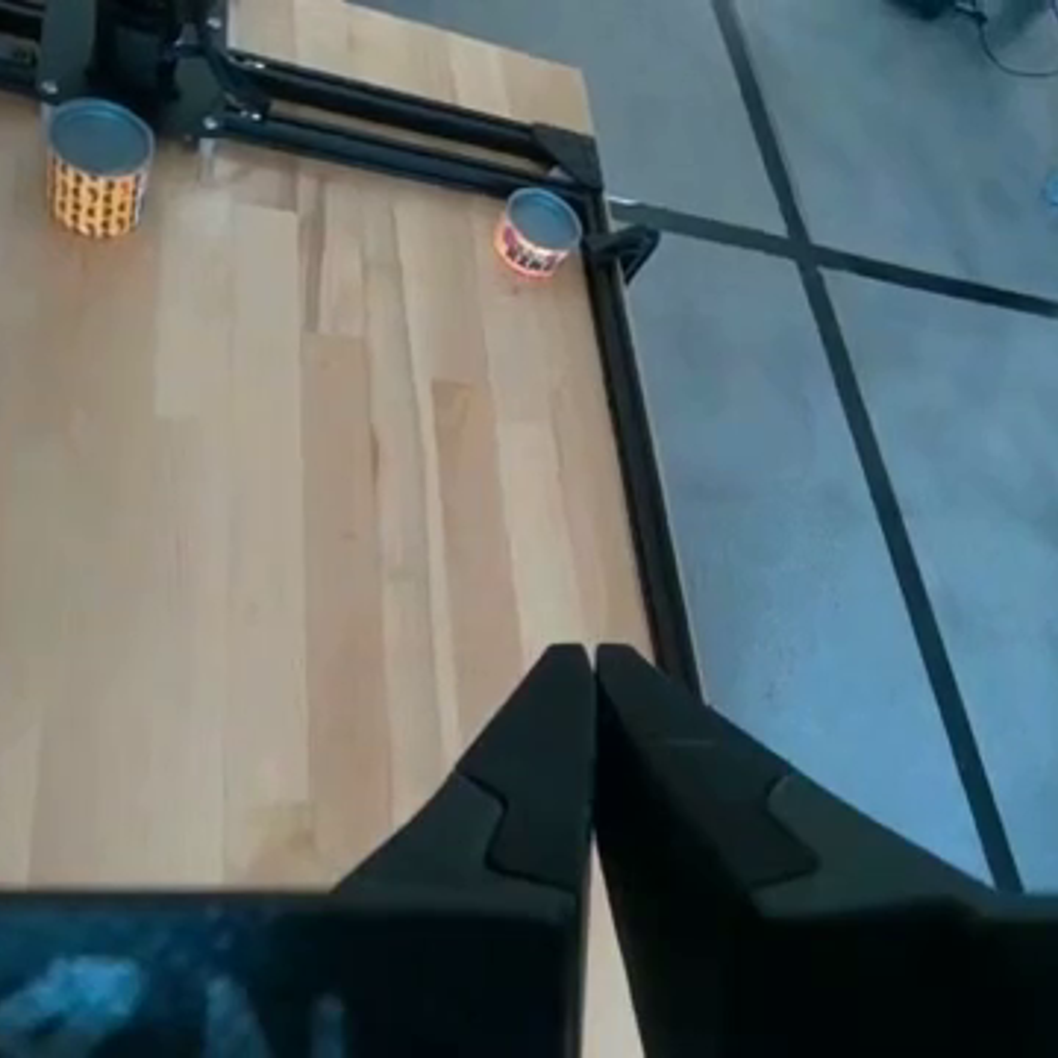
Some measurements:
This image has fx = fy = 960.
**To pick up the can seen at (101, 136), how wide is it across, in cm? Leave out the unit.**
6.1

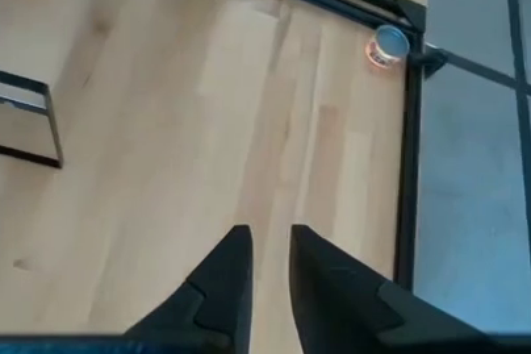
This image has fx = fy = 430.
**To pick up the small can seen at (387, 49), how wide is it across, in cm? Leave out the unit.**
7.5

